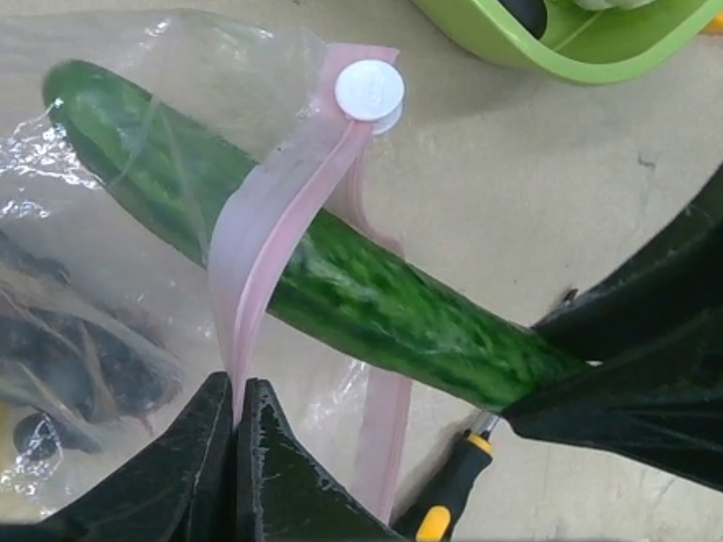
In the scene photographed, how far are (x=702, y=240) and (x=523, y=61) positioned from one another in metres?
0.155

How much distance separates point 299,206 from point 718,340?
95 millimetres

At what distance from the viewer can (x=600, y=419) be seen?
200mm

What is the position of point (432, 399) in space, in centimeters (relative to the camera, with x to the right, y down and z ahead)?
(3.7, 6.9, 38.6)

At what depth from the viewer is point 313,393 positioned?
14.11 inches

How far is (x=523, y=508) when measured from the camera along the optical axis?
413 millimetres

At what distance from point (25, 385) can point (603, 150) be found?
324mm

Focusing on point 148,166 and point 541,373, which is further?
point 541,373

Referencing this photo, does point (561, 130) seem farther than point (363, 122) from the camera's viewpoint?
Yes

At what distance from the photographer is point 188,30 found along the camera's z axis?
315 mm

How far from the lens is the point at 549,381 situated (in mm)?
214

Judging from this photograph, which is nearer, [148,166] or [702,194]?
[148,166]

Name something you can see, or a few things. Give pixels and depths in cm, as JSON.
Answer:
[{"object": "thin pinkish zipper strip", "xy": [270, 209], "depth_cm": 14.3}]

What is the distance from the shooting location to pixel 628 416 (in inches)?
7.62

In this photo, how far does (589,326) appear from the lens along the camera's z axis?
8.43 inches

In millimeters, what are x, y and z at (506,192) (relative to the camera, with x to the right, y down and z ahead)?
(76, -42, 392)

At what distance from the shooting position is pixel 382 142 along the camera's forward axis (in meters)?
0.364
